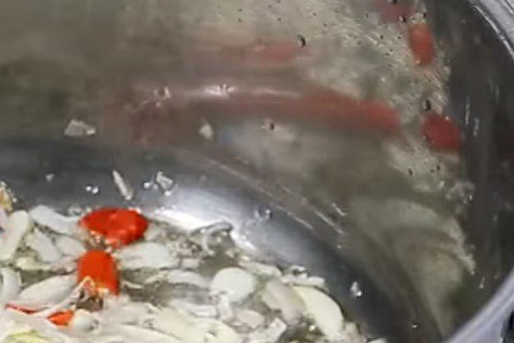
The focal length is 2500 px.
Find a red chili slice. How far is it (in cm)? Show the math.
Location: (115, 225)
Opposite edges: (80, 221), (146, 229)
Size in the image = √((146 − 80)² + (229 − 221)²) = 66 px
Real size ≈ 1.9 cm
Depth = focal length × real size / size in the image = 2500 × 1.9 / 66 = 72.0 cm
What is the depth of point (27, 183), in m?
0.73
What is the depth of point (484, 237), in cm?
64.1
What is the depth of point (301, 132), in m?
0.71
